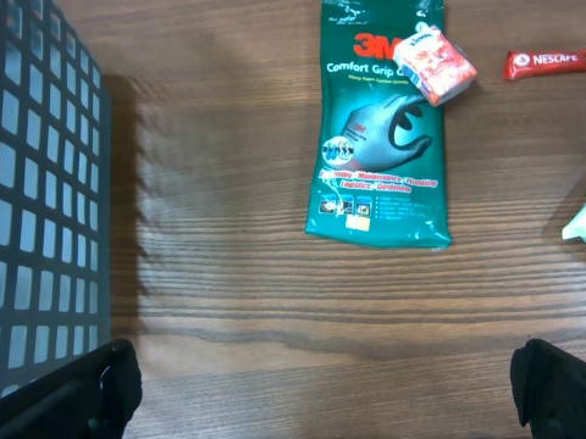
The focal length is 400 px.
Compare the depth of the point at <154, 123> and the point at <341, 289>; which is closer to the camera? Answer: the point at <341, 289>
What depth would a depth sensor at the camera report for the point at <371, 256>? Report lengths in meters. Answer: Roughly 0.384 metres.
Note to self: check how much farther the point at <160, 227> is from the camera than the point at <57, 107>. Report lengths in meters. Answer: Around 0.093 metres deeper.
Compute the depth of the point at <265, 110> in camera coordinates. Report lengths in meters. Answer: Somewhere near 0.436 metres.
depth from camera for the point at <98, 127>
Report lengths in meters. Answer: Somewhere near 0.399 metres.
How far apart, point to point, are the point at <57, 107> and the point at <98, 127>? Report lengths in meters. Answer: About 0.076 metres.
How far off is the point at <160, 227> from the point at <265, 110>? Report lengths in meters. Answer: Estimated: 0.165 metres.
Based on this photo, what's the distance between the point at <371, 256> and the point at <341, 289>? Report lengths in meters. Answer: It comes to 0.044 metres.
